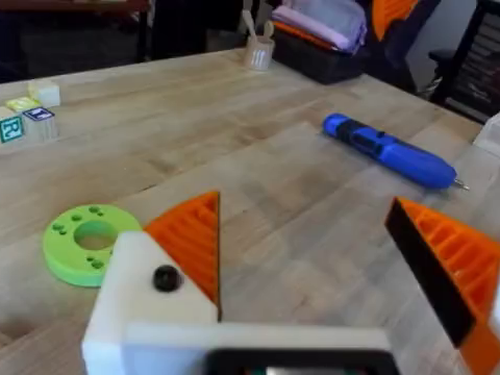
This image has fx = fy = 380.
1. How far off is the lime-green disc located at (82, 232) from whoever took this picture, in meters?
about 0.361 m
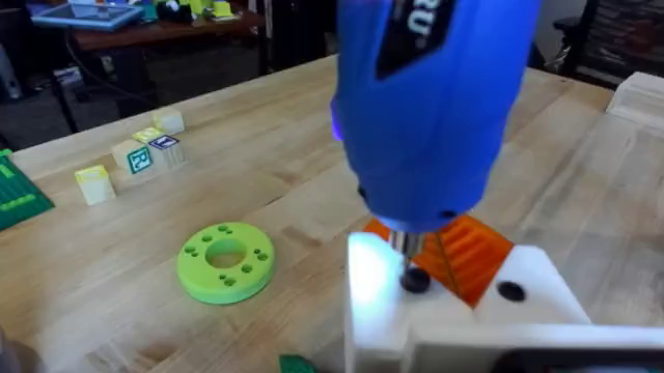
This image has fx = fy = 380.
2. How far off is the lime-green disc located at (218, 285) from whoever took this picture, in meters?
about 0.333 m
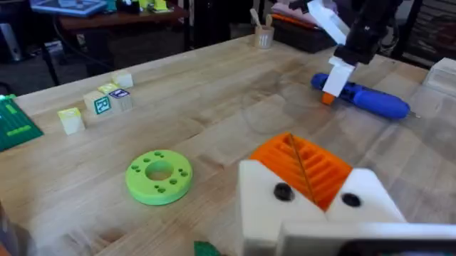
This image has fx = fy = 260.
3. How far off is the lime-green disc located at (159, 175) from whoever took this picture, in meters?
about 0.375 m
